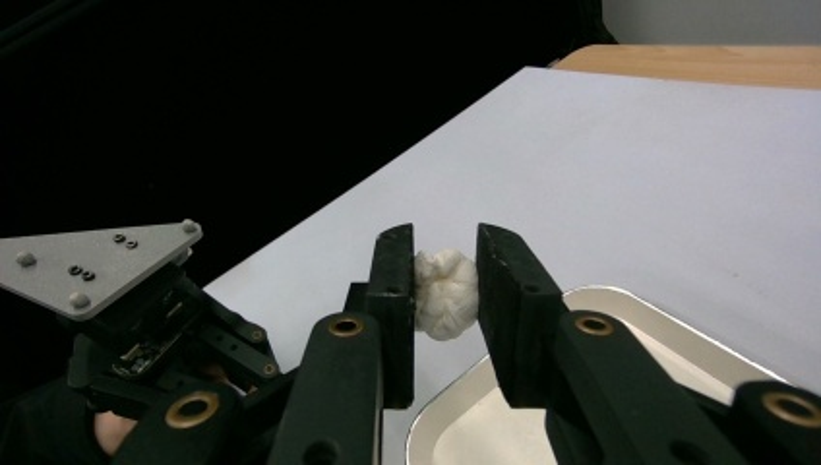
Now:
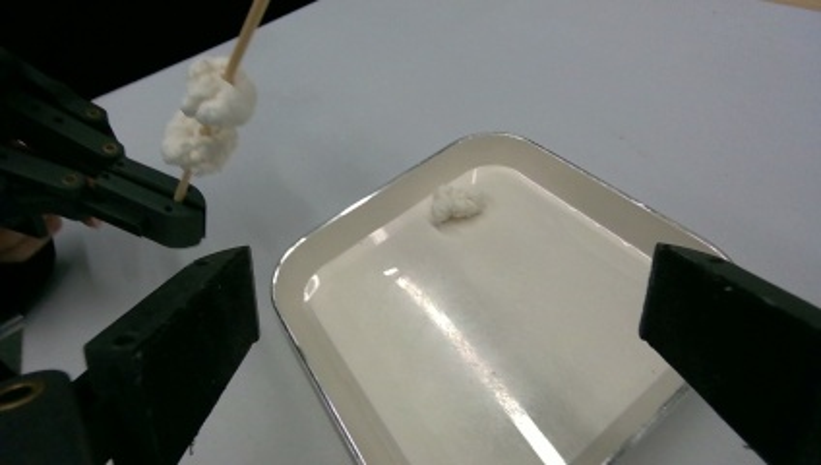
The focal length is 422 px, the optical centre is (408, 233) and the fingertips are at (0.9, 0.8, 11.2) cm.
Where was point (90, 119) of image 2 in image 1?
[255, 341]
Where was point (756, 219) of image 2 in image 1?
out of view
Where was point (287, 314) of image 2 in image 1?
out of view
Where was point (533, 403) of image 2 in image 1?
out of view
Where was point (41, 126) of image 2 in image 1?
[222, 356]
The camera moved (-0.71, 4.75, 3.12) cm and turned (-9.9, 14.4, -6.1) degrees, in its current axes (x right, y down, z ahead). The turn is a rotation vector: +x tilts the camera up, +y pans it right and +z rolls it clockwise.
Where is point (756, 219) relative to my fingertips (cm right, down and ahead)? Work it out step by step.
In image 1: out of view, so can't triangulate
Estimated depth ≈ 18.2 cm
Right of the camera ≈ 15.2 cm
Down from the camera ≈ -0.6 cm
Offset = (right, down, depth) − fingertips = (15.2, -0.6, 18.2) − (0.9, 0.8, 11.2) = (14.3, -1.4, 7.0) cm
Would the fingertips close on that exact spot? no
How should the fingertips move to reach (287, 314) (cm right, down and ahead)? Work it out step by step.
In image 1: out of view, so can't triangulate
Estimated depth ≈ 18.4 cm
Right of the camera = (x − centre x) × depth ÷ focal length = (287 − 408) × 18.4 ÷ 422 = -5.3 cm
Down from the camera = (y − centre y) × depth ÷ focal length = (314 − 233) × 18.4 ÷ 422 = 3.5 cm
Offset = (right, down, depth) − fingertips = (-5.3, 3.5, 18.4) − (0.9, 0.8, 11.2) = (-6.2, 2.7, 7.2) cm
Would the fingertips close on that exact spot? no
